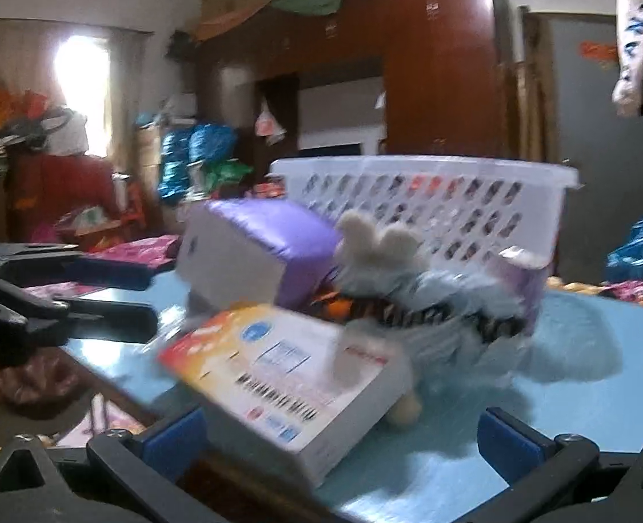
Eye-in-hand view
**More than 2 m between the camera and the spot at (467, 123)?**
yes

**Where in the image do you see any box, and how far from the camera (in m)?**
(286, 378), 0.18 m

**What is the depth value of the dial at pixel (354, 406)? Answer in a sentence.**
I don't see the dial anywhere in the frame.

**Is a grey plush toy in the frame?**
yes

